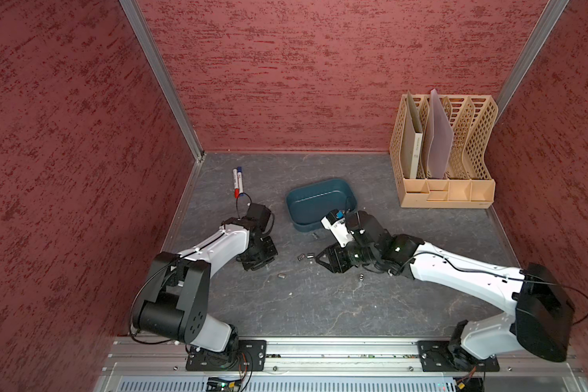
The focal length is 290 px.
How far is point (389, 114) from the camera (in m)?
1.12
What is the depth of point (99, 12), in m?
0.72
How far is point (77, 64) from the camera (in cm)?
65.2
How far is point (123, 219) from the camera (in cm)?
79.9
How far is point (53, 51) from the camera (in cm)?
59.4
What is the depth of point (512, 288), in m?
0.45
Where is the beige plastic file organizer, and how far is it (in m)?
(470, 184), 1.018 m
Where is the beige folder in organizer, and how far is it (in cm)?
(413, 133), 87.9 cm
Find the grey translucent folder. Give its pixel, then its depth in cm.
(438, 146), 105.0 cm
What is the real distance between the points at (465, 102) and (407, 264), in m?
0.77
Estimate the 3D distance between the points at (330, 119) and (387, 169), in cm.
31.2
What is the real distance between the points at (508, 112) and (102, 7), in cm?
128.5
